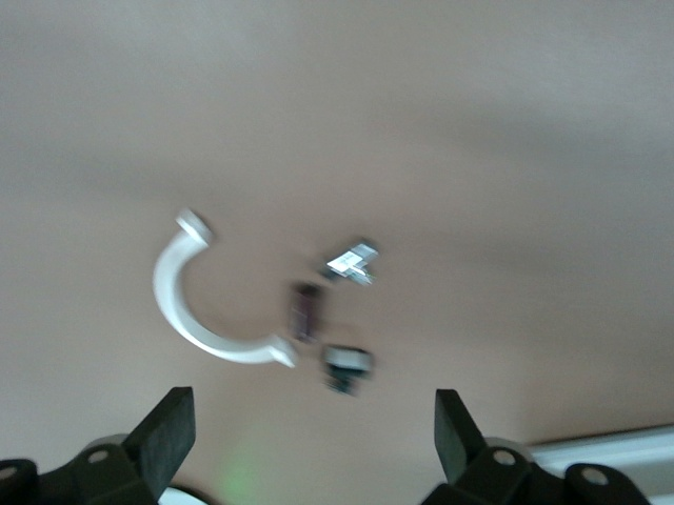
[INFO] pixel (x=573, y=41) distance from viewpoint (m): 0.344
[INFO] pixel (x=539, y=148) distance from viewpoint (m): 0.382
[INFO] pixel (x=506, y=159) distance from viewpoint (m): 0.387
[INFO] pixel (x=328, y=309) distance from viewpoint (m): 0.465
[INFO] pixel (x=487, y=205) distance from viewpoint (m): 0.407
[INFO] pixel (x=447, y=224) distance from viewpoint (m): 0.417
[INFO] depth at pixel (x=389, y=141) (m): 0.383
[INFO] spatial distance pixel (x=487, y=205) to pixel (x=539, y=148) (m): 0.070
